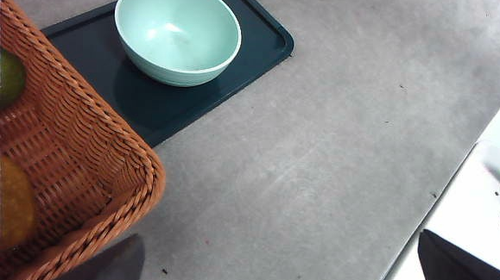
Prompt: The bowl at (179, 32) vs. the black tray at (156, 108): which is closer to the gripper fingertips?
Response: the black tray

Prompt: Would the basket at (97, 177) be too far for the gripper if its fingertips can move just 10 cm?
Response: yes

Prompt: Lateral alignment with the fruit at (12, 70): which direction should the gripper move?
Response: left

